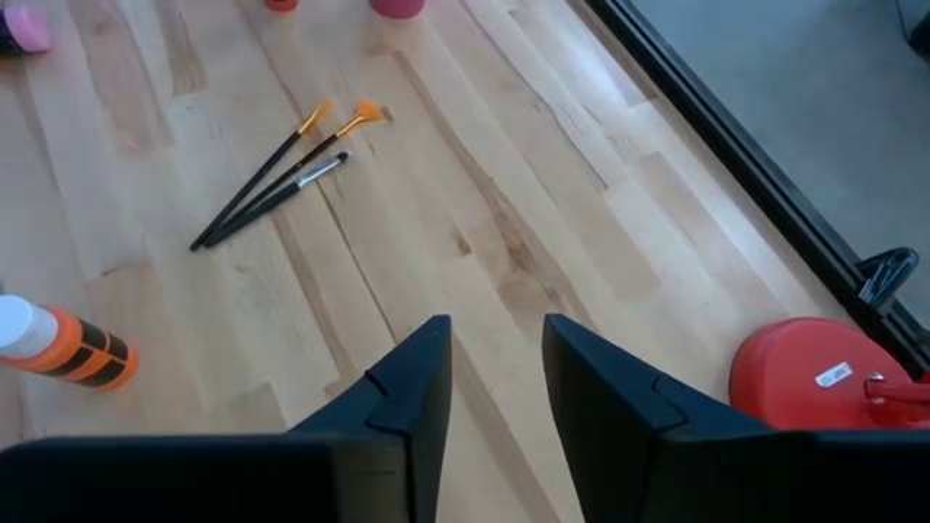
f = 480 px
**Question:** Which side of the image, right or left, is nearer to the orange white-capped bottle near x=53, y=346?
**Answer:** left

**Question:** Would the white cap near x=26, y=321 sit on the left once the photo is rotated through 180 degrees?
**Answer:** no

